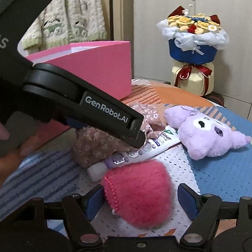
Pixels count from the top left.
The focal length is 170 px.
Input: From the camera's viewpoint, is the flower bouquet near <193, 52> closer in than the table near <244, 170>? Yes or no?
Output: No
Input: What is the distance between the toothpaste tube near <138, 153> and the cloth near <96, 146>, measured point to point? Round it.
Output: 5 cm
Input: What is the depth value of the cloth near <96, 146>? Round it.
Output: 17 cm
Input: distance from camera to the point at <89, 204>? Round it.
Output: 10 cm
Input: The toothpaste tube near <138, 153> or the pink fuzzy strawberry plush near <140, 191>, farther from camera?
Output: The toothpaste tube
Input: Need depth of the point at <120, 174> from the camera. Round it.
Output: 13 cm
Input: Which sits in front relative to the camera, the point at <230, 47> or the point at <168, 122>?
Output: The point at <168, 122>
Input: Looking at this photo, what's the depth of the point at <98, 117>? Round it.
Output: 11 cm
